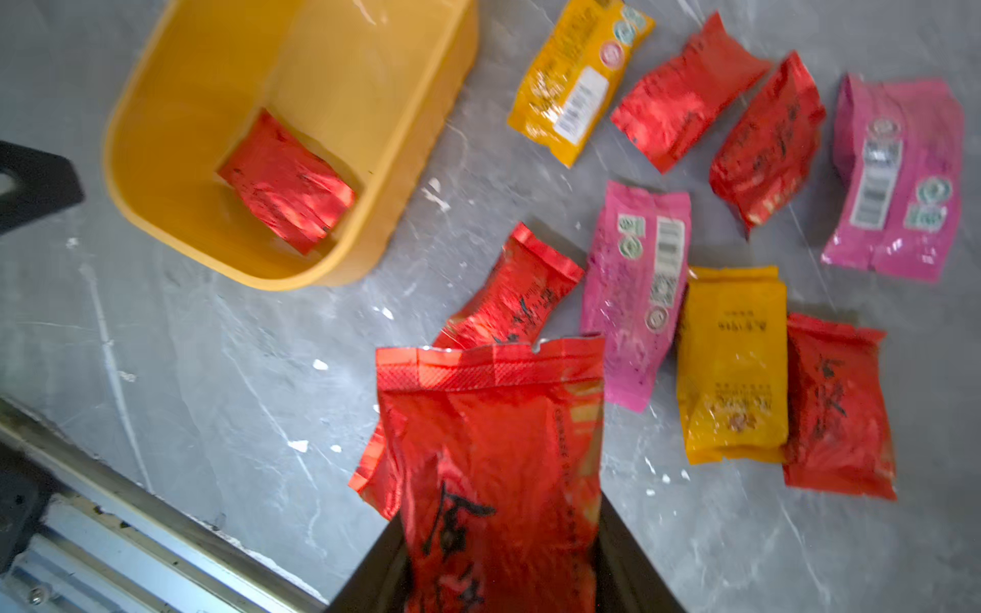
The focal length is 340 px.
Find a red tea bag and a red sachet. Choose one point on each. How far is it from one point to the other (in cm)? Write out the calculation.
Red tea bag: at (287, 186), depth ≈ 23.2 cm
Red sachet: at (666, 113), depth ≈ 22.7 cm
Difference in the image plane ≈ 25.7 cm
Depth difference = 23.2 − 22.7 = 0.5 cm
Total distance = √(difference in the image plane² + depth difference²) = √(25.7² + 0.5²) = 25.7 cm
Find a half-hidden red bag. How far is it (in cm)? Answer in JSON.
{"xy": [533, 277], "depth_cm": 21.9}
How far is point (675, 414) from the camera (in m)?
0.236
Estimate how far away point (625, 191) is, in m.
0.228
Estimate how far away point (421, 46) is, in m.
0.263
